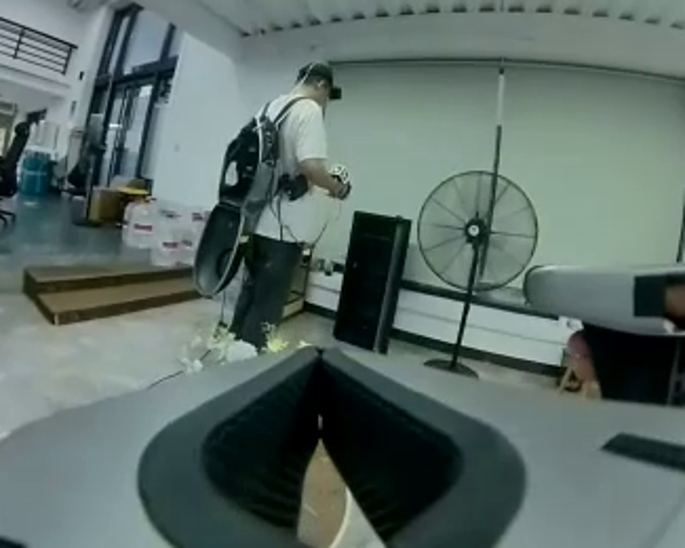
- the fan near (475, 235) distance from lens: 7 feet.
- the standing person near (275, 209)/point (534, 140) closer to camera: The standing person near (275, 209).
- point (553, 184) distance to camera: 8 feet.
